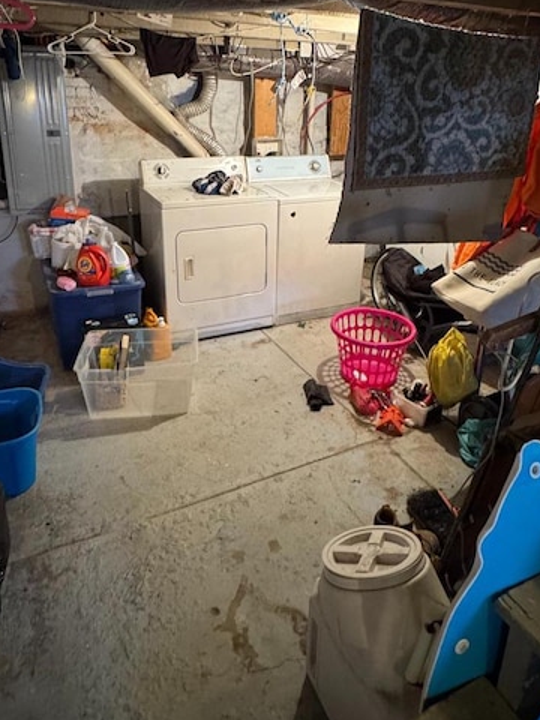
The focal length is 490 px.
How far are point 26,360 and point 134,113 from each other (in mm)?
1906

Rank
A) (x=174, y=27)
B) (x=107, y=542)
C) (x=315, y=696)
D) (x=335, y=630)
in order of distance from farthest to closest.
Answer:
(x=174, y=27) → (x=107, y=542) → (x=315, y=696) → (x=335, y=630)

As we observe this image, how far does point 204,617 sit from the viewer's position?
1.85 m

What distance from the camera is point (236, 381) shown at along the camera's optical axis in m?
3.07

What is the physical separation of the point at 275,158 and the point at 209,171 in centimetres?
55

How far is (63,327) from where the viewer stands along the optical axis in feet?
9.83

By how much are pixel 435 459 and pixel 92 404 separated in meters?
1.76

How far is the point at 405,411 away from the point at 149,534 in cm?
142

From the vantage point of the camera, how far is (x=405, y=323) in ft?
9.44

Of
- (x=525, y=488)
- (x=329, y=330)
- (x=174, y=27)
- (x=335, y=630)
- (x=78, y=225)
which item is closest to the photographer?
(x=525, y=488)

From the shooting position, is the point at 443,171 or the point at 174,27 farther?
the point at 174,27

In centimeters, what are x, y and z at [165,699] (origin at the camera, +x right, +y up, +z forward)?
(-30, -94, 165)

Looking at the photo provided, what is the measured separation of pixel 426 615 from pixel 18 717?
116 centimetres

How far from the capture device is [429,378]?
2695 mm

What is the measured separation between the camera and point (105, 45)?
9.67 ft

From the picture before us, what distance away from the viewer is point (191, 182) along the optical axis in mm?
3468

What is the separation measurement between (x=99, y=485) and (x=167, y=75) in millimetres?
2760

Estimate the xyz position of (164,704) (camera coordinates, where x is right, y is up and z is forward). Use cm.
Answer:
(-30, -94, 164)

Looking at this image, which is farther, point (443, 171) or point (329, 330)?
point (329, 330)

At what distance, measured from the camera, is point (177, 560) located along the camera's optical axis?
2.03m

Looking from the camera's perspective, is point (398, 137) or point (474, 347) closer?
point (398, 137)

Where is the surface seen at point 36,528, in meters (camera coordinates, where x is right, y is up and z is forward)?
(-0.92, -0.63, 2.13)

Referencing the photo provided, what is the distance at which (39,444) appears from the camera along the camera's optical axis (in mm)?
2562
